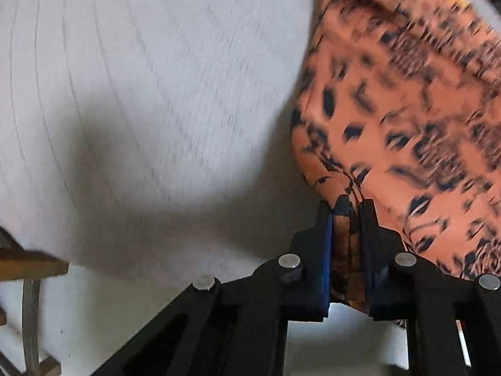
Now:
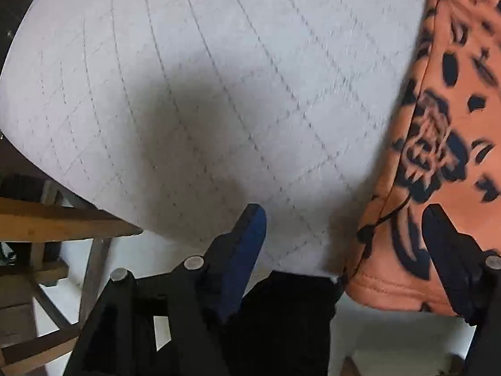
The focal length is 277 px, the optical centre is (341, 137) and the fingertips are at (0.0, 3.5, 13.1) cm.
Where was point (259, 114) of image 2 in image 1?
[158, 151]
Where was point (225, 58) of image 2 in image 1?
[128, 95]
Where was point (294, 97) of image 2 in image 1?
[187, 135]
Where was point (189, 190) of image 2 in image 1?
[107, 221]
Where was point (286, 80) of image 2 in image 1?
[180, 119]
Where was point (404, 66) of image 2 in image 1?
[284, 104]
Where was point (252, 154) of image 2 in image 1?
[155, 188]
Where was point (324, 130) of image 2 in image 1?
[213, 165]
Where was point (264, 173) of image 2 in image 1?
[166, 204]
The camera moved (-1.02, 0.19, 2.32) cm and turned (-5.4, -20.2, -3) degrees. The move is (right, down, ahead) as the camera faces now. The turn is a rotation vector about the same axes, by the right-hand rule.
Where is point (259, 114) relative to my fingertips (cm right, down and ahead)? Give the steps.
In image 1: (158, 151)
Lens distortion: too large to triangulate
Depth by eye ~ 15.3 cm
Right of the camera ~ -4.7 cm
Down from the camera ~ -1.3 cm
Offset = (right, down, depth) - fingertips = (-4.7, -1.3, 15.3) - (0.0, 3.5, 13.1) = (-4.7, -4.8, 2.2) cm
Between the fingers? no
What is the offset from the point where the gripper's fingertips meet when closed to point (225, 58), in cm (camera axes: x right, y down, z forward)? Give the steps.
In image 1: (128, 95)
Lens distortion: too large to triangulate
Depth by eye ~ 15.8 cm
Right of the camera ~ -7.3 cm
Down from the camera ~ -5.0 cm
Offset = (right, down, depth) - fingertips = (-7.3, -5.0, 15.8) - (0.0, 3.5, 13.1) = (-7.3, -8.5, 2.7) cm
Between the fingers? no
